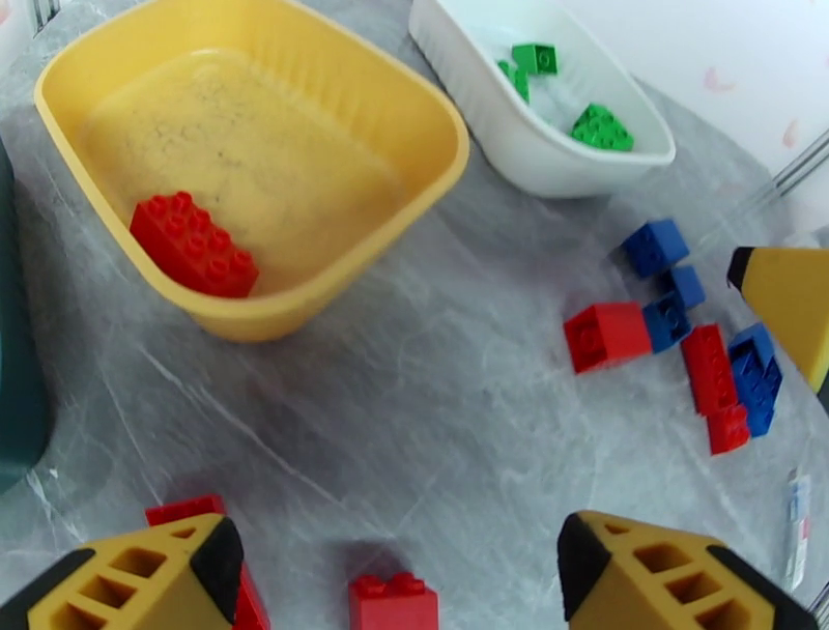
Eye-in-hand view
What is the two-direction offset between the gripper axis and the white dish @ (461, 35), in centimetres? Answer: 3.8 to the right and 14.4 up
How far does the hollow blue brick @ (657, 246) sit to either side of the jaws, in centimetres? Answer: 17.5 to the right
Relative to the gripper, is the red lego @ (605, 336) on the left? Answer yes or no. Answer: no
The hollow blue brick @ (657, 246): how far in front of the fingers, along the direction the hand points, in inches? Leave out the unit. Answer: 7.7
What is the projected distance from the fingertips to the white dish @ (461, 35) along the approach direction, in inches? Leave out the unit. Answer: 9.3
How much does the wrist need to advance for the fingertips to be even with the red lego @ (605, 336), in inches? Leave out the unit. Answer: 5.0
